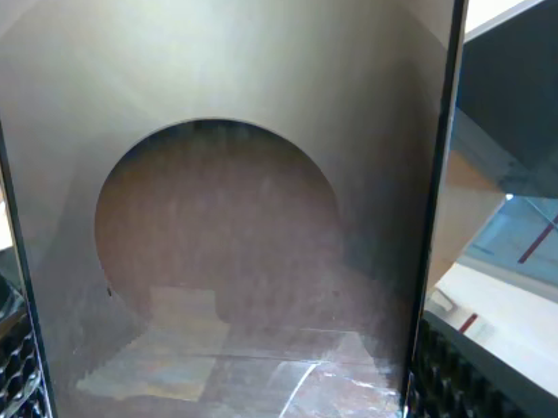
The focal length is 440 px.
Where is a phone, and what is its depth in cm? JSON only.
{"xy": [221, 68], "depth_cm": 7.4}
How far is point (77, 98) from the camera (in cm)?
7.6
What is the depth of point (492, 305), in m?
2.209
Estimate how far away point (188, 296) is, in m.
0.088
